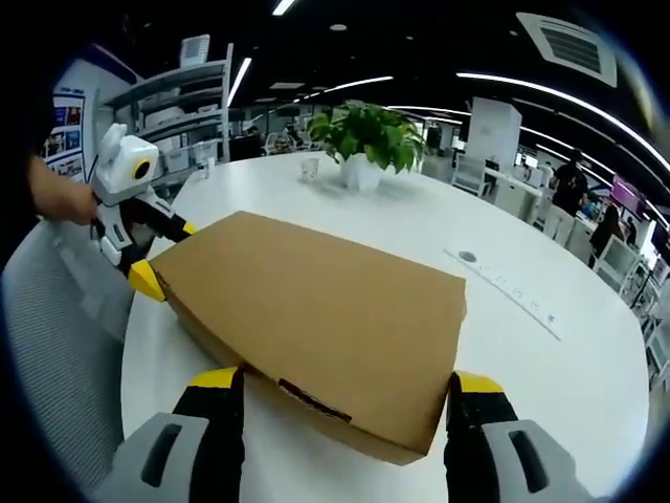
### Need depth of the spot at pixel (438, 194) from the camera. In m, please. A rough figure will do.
Somewhere near 0.78 meters.

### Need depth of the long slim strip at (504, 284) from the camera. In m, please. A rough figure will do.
Somewhere near 0.33 meters.

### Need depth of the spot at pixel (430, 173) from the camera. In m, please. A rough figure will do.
Somewhere near 4.41 meters.

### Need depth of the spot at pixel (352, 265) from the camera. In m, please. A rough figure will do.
Somewhere near 0.18 meters.

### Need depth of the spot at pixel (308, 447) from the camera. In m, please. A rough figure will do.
Somewhere near 0.14 meters.

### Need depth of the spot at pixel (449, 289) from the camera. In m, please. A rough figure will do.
Somewhere near 0.16 meters.

